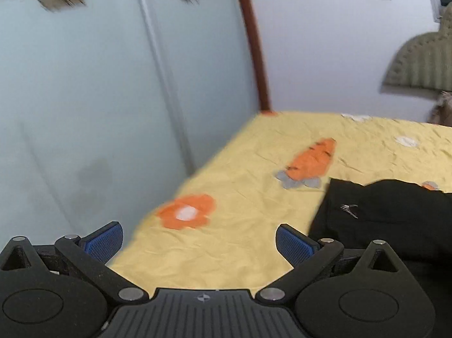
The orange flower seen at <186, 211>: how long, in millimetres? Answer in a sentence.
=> Tip to tip, the orange flower seen at <186, 211> measures about 105 millimetres.
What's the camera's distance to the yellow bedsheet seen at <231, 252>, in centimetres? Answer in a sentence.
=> From the viewpoint of this photo, the yellow bedsheet seen at <231, 252> is 33 centimetres away.
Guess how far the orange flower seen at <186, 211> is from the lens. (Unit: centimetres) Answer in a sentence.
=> The orange flower seen at <186, 211> has a depth from the camera of 43 centimetres.
